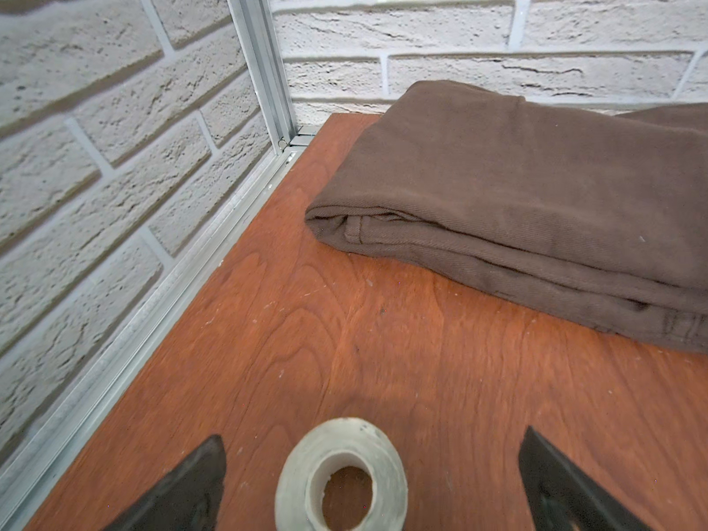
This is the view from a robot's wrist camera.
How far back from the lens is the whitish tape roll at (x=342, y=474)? Approximately 146 mm.
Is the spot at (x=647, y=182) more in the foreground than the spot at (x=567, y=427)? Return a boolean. False
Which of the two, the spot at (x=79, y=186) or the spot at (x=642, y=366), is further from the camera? The spot at (x=79, y=186).
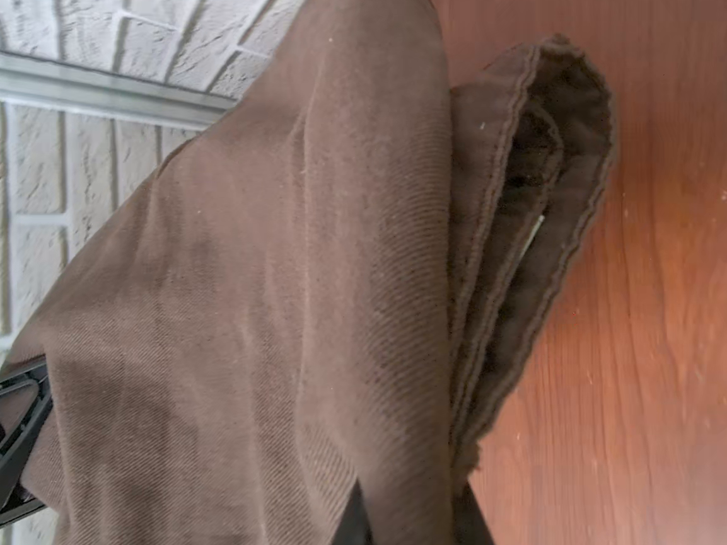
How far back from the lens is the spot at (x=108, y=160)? Approximately 533 mm.
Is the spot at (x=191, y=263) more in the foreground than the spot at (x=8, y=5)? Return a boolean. True
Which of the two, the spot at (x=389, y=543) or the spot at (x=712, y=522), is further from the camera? The spot at (x=712, y=522).
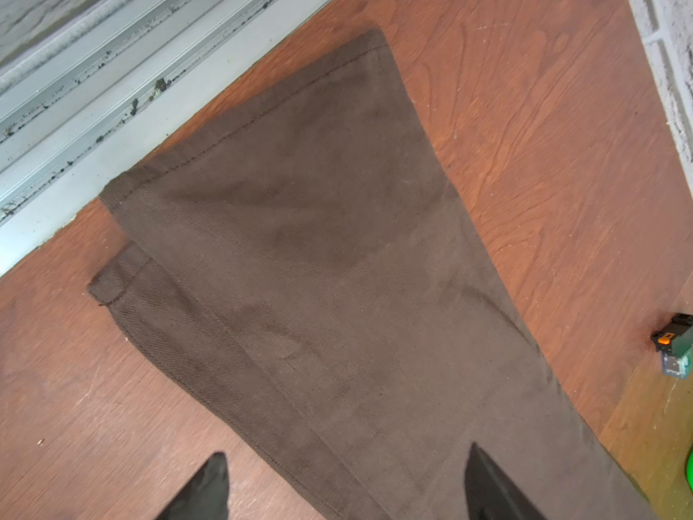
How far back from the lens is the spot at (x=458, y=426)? Approximately 315 mm.
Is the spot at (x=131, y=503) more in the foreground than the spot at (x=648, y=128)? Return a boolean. True
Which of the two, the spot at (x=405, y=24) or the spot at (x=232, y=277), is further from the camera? The spot at (x=405, y=24).
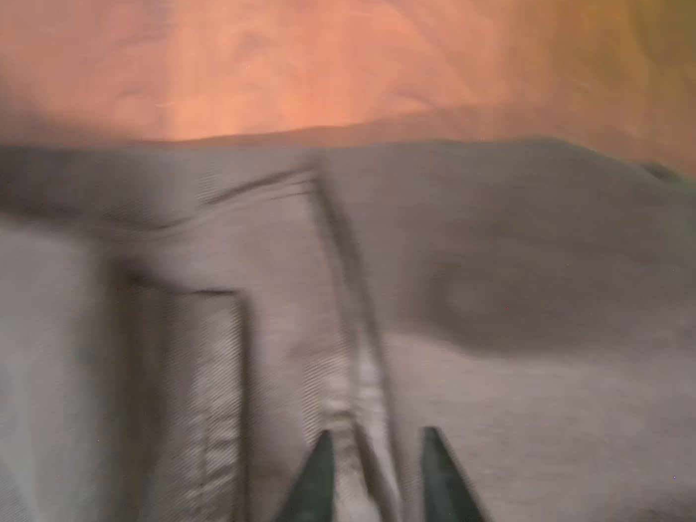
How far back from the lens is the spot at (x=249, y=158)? Approximately 162 mm.
